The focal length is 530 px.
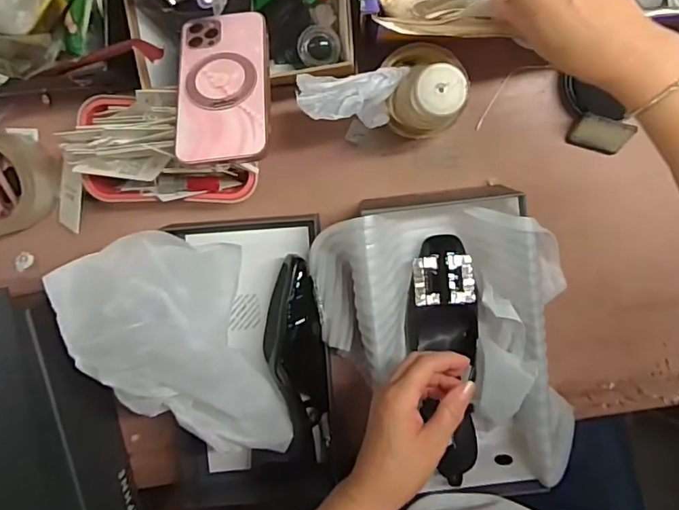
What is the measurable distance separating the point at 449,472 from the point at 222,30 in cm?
46.8

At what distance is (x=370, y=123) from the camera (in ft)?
1.509

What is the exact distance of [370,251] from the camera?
499 millimetres

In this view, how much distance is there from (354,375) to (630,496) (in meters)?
0.330

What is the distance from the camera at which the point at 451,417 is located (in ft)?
1.443

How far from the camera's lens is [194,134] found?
42.1 cm

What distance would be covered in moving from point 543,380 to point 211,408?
1.062 ft

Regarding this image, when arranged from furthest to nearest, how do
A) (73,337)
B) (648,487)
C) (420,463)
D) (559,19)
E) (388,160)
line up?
(648,487), (388,160), (73,337), (420,463), (559,19)

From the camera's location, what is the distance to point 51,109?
57.7 centimetres

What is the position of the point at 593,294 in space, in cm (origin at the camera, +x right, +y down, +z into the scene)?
(29.3, 4.3, 59.4)

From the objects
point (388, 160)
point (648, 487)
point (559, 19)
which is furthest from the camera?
point (648, 487)

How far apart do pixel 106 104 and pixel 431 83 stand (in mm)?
319

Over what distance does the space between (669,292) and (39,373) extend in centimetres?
65.3

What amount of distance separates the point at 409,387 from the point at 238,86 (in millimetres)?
279

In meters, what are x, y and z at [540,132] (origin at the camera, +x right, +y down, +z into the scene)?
(0.221, -0.135, 0.549)

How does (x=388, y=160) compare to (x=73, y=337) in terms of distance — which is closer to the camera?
(x=73, y=337)

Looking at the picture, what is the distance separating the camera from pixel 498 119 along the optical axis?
0.548 metres

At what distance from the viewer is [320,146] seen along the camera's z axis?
569 millimetres

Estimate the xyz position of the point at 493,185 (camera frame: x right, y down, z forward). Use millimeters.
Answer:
(169, -77, 558)

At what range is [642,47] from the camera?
0.304 meters

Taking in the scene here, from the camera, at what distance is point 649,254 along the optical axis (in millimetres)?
578

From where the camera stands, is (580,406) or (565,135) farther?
(580,406)

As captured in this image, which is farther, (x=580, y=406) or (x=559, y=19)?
(x=580, y=406)
